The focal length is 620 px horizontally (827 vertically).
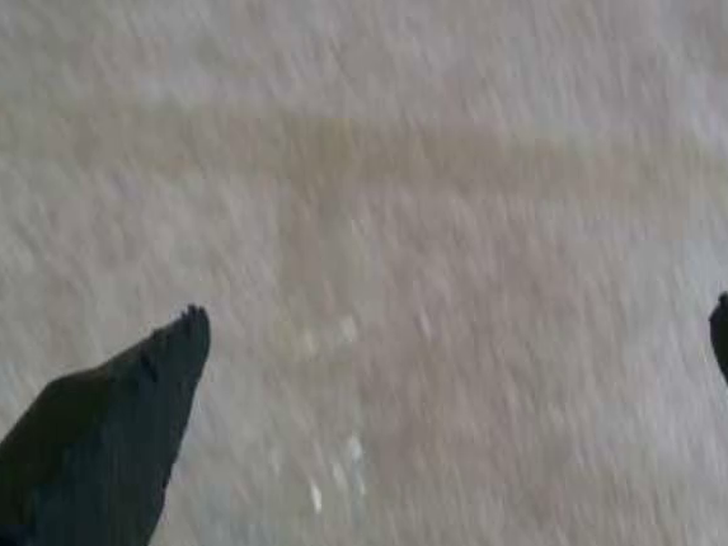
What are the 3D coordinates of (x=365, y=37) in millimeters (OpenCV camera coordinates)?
(2, -125, 451)

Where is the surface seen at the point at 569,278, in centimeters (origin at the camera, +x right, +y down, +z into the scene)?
(12.4, 0.3, 36.5)

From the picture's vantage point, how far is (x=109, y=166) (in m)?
0.368

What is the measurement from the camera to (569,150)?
419 millimetres

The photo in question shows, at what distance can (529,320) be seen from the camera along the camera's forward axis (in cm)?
34.6

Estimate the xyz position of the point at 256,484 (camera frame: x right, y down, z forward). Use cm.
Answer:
(-5.0, 7.4, 28.6)

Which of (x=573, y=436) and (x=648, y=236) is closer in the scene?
(x=573, y=436)

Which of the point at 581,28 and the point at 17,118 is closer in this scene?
the point at 17,118

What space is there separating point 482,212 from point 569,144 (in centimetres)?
8.8

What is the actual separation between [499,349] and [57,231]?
0.792ft

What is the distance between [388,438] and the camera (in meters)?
0.304

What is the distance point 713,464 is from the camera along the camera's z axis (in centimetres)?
31.3

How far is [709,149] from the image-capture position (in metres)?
0.438

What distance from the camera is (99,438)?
0.271ft

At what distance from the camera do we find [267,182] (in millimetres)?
375

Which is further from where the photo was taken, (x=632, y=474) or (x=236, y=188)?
(x=236, y=188)

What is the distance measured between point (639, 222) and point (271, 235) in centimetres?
23.5

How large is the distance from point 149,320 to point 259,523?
101 mm

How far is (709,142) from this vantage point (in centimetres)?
44.1

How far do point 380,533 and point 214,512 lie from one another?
0.075 m

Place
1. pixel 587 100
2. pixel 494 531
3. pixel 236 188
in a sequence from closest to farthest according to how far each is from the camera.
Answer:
pixel 494 531, pixel 236 188, pixel 587 100

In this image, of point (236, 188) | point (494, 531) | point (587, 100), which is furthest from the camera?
point (587, 100)

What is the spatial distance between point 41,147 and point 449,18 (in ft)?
0.928
